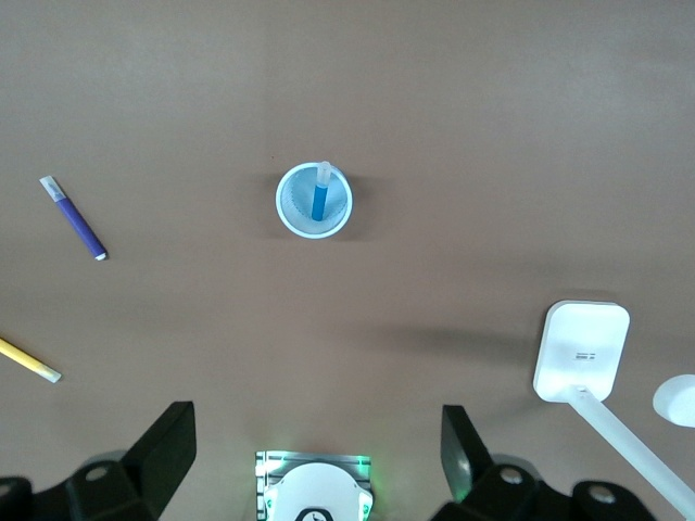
Prompt: Range to pixel (x=110, y=62)?
Response: It's 54.6 centimetres away.

Prompt: Estimate the camera's range to pixel (x=216, y=121).
Response: I'd say 56.6 centimetres.

Prompt: Compute the norm of the vector from pixel (x=249, y=118) to pixel (x=110, y=62).
Response: Just about 19.3 centimetres.

